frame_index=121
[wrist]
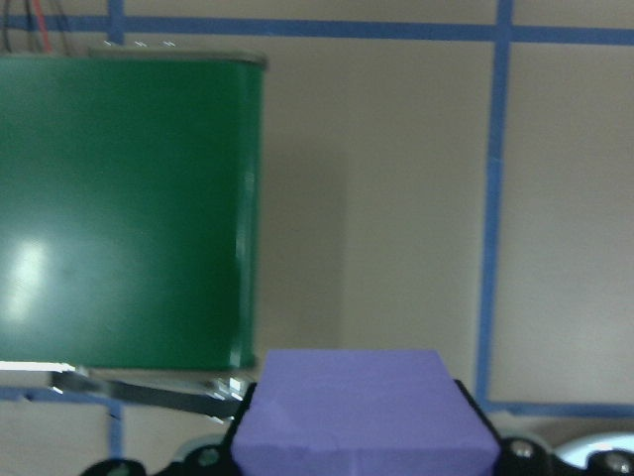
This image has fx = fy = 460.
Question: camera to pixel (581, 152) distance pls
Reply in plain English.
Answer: The camera is 0.287 m from pixel (581, 152).

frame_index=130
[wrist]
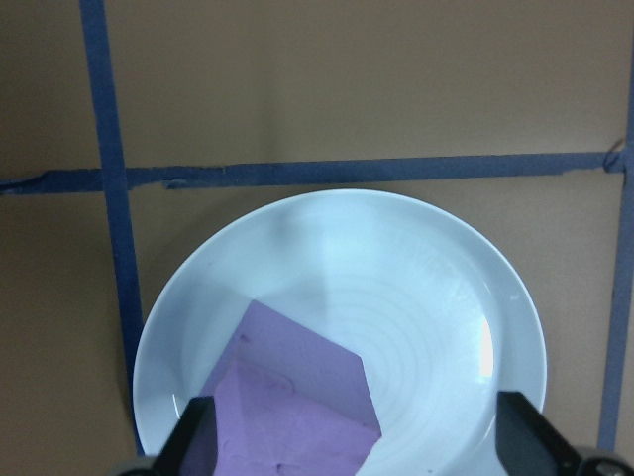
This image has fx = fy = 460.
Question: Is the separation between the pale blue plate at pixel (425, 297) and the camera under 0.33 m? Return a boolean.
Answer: true

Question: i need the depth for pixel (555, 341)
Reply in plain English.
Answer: Around 0.242 m.

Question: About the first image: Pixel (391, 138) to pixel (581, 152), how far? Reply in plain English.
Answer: I get 0.120 m.

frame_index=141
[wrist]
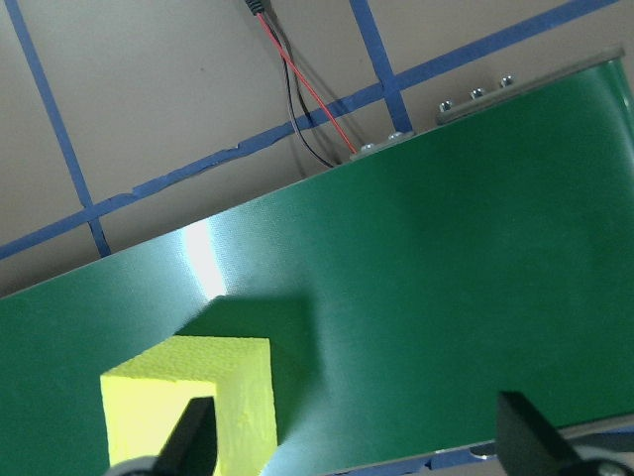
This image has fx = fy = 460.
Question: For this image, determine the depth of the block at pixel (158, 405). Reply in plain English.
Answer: 0.200 m.

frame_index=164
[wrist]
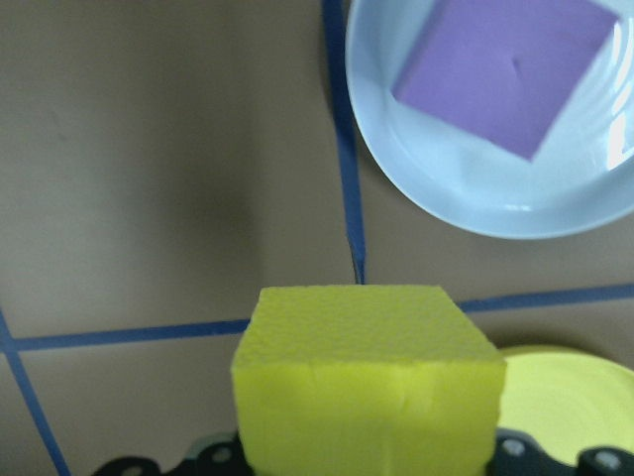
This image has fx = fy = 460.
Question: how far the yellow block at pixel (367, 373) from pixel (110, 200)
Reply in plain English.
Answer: Roughly 0.228 m in a straight line.

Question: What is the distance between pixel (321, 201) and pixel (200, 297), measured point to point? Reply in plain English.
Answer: Looks like 0.103 m.

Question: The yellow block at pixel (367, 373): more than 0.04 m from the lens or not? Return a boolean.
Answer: true

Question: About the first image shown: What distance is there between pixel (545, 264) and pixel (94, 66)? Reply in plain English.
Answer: Approximately 0.278 m.

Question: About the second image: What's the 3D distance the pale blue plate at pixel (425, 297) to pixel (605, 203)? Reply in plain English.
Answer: It's about 0.102 m.

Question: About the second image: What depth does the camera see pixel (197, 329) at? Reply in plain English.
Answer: That's 0.220 m.

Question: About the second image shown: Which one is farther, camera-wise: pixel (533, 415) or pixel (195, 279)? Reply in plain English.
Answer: Pixel (195, 279) lies farther out.

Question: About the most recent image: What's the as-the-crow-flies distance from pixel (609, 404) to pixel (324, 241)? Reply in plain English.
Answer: Around 0.230 m, point to point.

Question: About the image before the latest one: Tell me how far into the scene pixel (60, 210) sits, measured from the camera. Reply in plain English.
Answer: Pixel (60, 210) sits about 0.349 m away.

